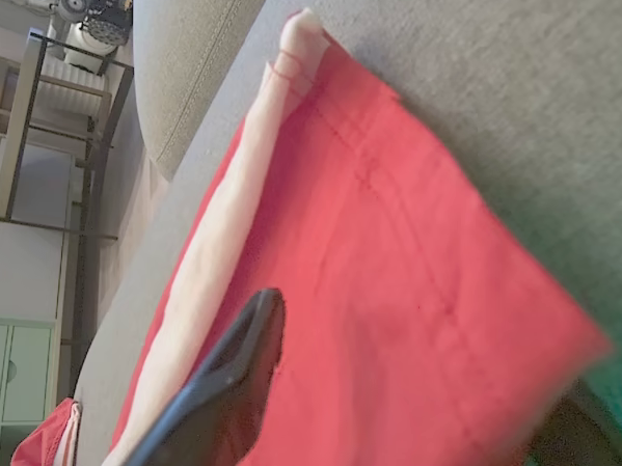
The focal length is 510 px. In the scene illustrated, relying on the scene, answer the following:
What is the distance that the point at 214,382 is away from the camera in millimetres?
84

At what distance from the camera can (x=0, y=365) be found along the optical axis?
2061 mm

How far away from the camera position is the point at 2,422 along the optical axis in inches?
76.52

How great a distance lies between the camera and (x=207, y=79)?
19.13 inches

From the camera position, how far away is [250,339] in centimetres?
9.4

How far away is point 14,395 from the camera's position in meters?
2.02

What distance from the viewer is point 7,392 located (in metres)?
2.02

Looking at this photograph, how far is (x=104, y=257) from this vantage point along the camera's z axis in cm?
245.7

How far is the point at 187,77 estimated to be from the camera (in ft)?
1.63
